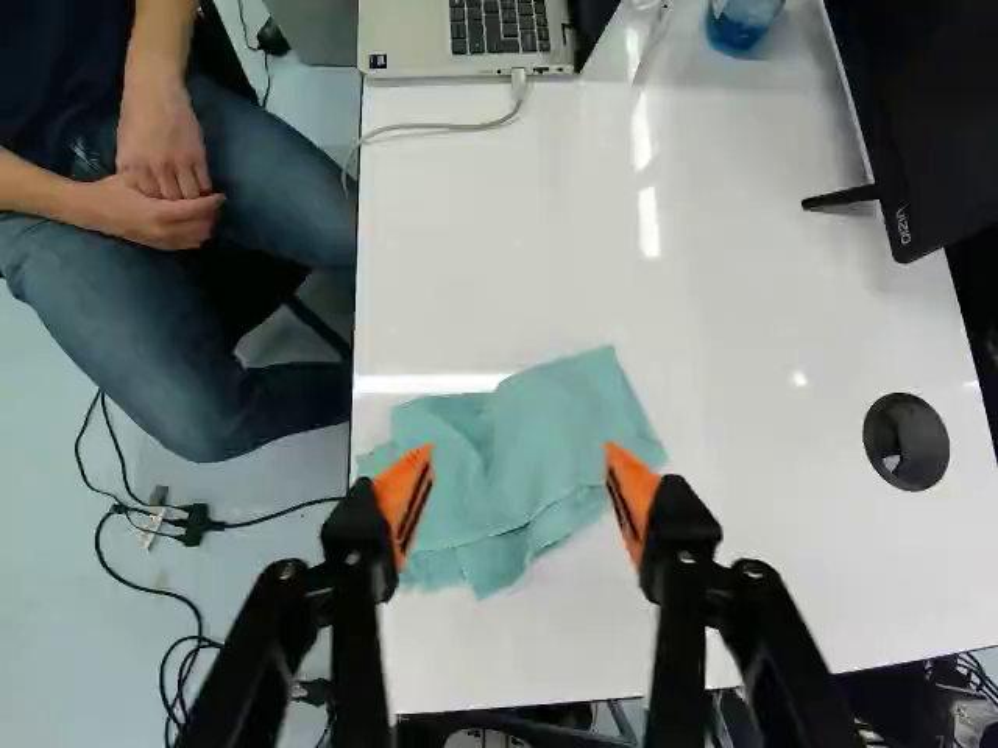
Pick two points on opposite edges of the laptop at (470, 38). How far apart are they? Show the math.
True size ≈ 24.4 cm
Edge pixels: (357, 38), (598, 38)
Size in pixels = 598 − 357 = 241 px
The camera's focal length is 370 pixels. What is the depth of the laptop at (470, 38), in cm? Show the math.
Distance from the camera = focal length × true size / size in pixels = 370 × 24.4 / 241 = 37.5 cm
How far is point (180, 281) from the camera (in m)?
0.533
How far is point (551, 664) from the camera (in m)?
0.290
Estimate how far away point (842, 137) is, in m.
0.394
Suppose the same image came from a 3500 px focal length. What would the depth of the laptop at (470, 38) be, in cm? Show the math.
Distance from the camera = focal length × true size / size in pixels = 3500 × 24.4 / 241 = 354.4 cm
